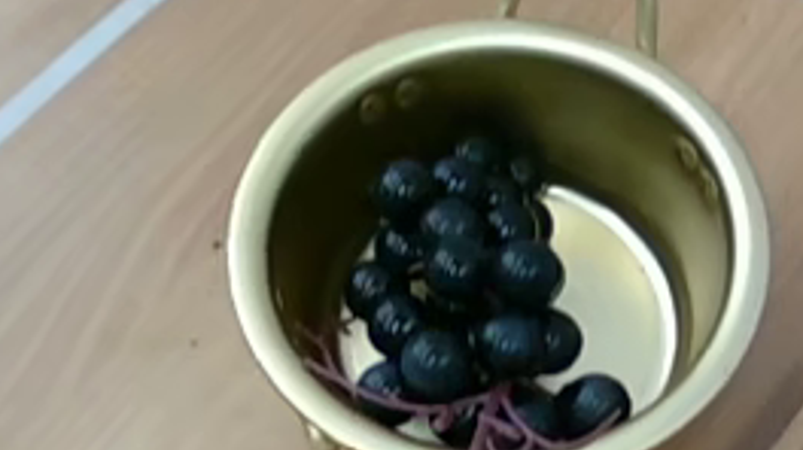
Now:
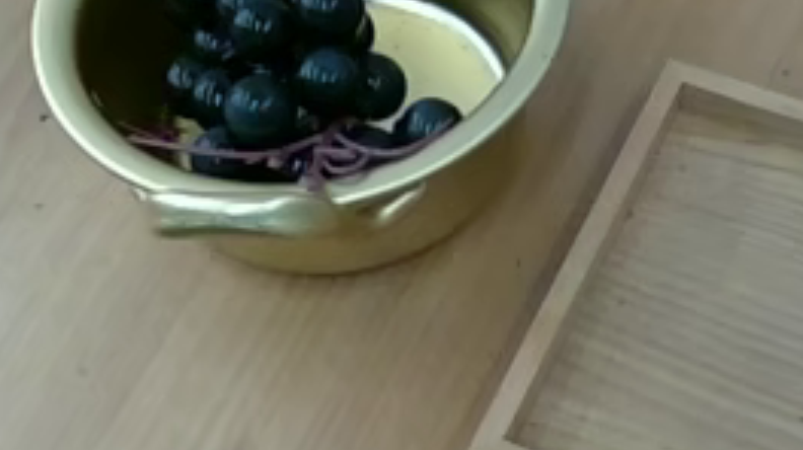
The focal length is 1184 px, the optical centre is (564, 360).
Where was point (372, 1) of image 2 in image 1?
[558, 202]
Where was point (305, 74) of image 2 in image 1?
[489, 336]
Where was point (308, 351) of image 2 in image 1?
out of view
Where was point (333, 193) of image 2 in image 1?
out of view
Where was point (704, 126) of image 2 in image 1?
out of view
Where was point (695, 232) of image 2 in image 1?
out of view
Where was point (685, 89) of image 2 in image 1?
out of view
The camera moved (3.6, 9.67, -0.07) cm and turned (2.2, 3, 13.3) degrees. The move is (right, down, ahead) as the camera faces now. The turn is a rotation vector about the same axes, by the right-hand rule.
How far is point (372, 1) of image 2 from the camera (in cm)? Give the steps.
In image 1: (558, 202)
Lens distortion: small
Without the rotation = (558, 202) rotated by (-2.2, -3, -13.3) degrees = (466, 260)
Parallax in y = 260 - 1 = 259 px
Pixels from centre = 260 - 360 = -100 px
Depth = (focal length * move down - pixels from centre * move ahead) / parallax = (1184 * 9.67 - (-100) * (-0.07)) / 259 = (11449.28 - 7) / 259 = 11442.28 / 259 = 44.2 cm
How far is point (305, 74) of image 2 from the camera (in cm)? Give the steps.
In image 1: (489, 336)
Lens distortion: small
Without the rotation = (489, 336) rotated by (-2.2, -3, -13.3) degrees = (429, 406)
Parallax in y = 406 - 74 = 332 px
Pixels from centre = 406 - 360 = 46 px
Depth = (focal length * move down - pixels from centre * move ahead) / parallax = (1184 * 9.67 - 46 * (-0.07)) / 332 = (11449.28 - (-3.22)) / 332 = 11452.5 / 332 = 34.5 cm
